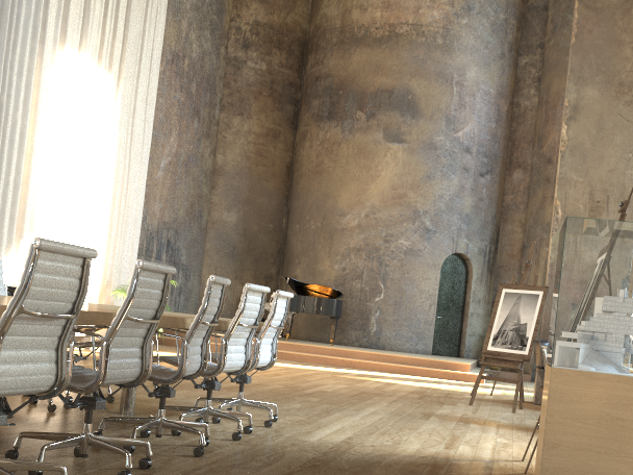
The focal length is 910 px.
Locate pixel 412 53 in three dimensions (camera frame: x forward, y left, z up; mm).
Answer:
(20008, -2083, 3946)

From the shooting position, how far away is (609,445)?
4770 mm

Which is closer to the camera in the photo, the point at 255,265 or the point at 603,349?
the point at 255,265

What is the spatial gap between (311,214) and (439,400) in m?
9.85

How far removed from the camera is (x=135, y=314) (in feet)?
14.2

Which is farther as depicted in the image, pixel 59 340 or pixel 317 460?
pixel 317 460

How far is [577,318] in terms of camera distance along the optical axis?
5841cm

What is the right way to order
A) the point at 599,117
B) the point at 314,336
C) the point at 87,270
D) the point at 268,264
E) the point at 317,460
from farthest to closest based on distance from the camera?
the point at 268,264, the point at 314,336, the point at 599,117, the point at 317,460, the point at 87,270

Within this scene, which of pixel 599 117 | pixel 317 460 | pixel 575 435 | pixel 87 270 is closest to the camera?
pixel 87 270

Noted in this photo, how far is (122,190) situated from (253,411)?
8.99 meters

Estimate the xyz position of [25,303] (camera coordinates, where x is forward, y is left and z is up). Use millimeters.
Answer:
(3367, 1067, -244)

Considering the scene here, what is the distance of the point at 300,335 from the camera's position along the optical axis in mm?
20347

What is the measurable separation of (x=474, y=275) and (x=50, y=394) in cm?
1713

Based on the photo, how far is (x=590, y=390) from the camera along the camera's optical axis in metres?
4.82

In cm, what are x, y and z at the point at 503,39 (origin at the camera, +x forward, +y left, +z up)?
(2078, -419, 443)

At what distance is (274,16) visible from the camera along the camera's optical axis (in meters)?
21.6

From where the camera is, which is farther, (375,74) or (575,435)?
(375,74)

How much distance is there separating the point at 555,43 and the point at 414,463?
16.8 m

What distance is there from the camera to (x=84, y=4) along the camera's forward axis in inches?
560

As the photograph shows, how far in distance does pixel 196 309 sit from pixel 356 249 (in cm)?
389

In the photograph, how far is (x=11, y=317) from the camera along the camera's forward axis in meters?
3.29

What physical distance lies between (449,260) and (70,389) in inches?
649

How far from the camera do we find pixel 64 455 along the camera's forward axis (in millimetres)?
4656
